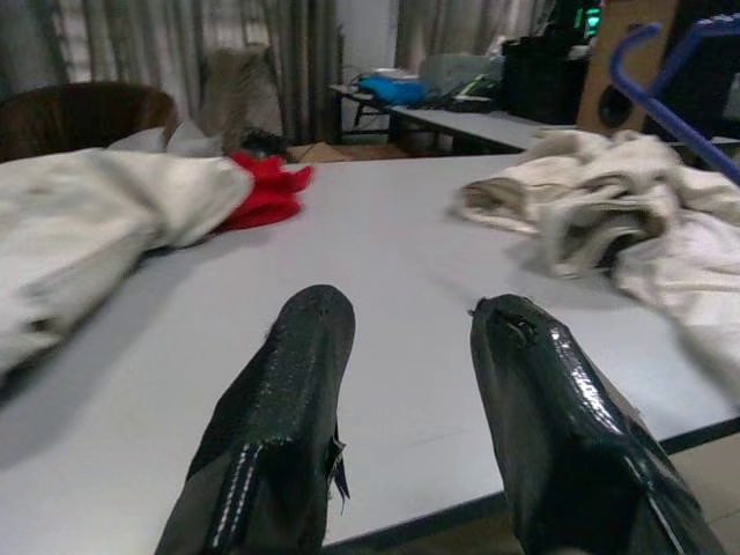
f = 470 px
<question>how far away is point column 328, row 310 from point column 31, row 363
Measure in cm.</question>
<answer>29.2 cm</answer>
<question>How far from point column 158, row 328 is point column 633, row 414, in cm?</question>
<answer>33.4 cm</answer>
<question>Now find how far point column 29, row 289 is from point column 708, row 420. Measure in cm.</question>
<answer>41.8 cm</answer>
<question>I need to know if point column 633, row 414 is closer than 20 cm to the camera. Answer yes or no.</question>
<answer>Yes</answer>
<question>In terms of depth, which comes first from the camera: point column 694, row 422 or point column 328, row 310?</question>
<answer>Point column 328, row 310</answer>
